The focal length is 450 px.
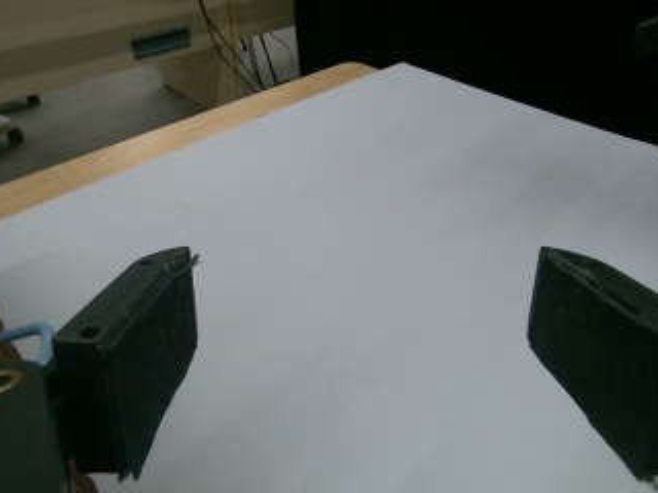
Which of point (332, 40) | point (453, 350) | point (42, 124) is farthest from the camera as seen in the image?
point (42, 124)

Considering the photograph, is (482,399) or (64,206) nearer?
(482,399)

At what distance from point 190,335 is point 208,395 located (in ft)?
0.609

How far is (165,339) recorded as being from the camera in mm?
81

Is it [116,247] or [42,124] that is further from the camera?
[42,124]

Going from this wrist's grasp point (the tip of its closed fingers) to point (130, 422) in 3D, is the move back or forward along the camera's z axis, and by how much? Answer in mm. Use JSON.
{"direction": "back", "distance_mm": 46}

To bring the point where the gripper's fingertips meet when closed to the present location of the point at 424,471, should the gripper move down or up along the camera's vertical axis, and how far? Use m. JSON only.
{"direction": "down", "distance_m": 0.111}

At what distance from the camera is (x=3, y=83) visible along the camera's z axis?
114.6 centimetres

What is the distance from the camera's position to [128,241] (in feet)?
1.182

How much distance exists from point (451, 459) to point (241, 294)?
0.172m

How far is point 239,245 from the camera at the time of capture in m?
0.361

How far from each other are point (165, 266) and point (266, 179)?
356mm

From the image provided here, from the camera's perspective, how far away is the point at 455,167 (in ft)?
1.518

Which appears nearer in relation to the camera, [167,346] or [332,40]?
[167,346]

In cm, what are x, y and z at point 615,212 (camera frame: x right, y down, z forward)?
(26.2, -3.1, 41.3)

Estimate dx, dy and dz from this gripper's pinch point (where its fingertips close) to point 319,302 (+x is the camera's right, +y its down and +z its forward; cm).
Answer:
(-1.3, 3.3, 20.6)

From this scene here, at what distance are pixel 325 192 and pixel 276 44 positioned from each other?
1701 mm

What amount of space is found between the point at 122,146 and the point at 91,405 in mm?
509

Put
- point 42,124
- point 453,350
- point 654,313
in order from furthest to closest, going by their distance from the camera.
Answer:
point 42,124 → point 453,350 → point 654,313

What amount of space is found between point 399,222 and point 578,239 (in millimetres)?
150

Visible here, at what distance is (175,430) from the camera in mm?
245

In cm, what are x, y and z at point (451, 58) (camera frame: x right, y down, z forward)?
(26.5, -40.9, 97.5)

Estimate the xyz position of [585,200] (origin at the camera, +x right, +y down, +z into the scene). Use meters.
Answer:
(0.241, -0.044, 0.427)

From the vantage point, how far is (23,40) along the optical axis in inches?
44.66

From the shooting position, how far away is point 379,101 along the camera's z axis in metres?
0.581

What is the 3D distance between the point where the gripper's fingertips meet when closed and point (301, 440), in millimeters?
165

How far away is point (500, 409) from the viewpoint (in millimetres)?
263
